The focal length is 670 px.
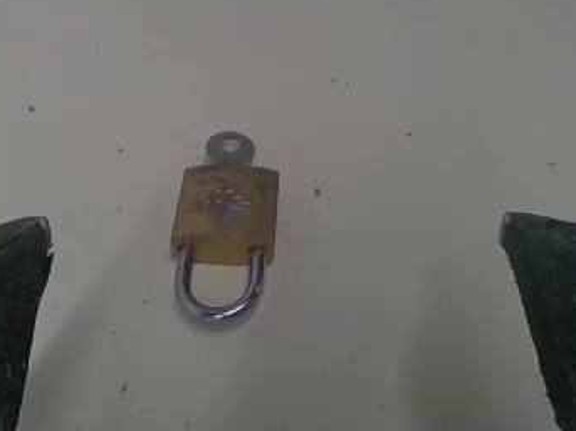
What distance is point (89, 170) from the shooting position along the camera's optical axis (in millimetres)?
171

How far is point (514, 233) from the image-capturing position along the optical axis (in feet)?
0.336

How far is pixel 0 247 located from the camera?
8.1 centimetres

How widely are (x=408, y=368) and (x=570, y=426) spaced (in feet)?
0.158

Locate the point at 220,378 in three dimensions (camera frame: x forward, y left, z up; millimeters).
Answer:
(136, 14, -33)

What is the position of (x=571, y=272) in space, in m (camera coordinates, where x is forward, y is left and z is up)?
(0.087, -0.035, -0.007)

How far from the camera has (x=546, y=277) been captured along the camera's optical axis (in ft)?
0.306

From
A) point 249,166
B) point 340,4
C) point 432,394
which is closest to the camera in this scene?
point 432,394

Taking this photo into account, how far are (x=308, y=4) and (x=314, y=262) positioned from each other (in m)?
0.103

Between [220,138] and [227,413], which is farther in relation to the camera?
[220,138]

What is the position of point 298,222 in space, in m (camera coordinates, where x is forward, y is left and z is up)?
(0.159, -0.002, -0.001)

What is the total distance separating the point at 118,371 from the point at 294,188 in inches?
2.40

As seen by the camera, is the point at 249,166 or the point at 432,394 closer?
the point at 432,394

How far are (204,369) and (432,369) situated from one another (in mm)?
45

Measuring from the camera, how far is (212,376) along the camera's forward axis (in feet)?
0.445

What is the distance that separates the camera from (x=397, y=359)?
0.446 ft

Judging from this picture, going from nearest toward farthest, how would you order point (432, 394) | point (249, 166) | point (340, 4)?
point (432, 394)
point (249, 166)
point (340, 4)

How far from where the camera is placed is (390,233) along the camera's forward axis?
15.5 centimetres

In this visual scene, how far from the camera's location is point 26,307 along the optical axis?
3.53 inches

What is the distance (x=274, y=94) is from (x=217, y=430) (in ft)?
0.316

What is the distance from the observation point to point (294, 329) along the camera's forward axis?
142 mm

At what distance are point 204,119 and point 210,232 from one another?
0.143ft

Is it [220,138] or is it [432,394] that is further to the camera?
[220,138]
